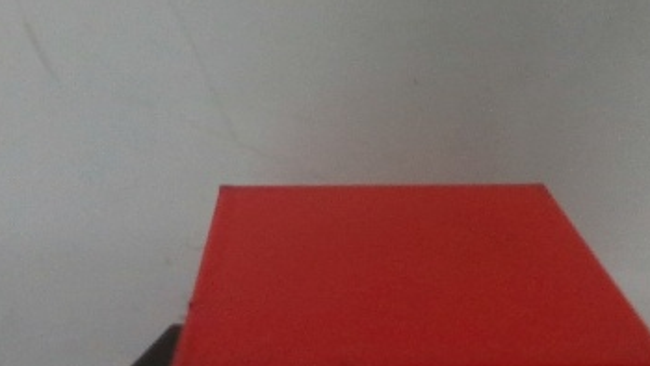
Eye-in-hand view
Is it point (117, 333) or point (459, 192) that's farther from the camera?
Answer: Point (117, 333)
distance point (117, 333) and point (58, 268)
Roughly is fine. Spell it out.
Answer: Two centimetres
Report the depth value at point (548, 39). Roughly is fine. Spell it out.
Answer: Sixteen centimetres
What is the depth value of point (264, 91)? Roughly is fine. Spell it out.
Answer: Sixteen centimetres
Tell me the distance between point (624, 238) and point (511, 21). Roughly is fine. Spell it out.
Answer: Five centimetres
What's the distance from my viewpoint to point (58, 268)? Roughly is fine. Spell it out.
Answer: Seventeen centimetres
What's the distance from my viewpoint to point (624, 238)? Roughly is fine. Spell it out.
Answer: Seventeen centimetres
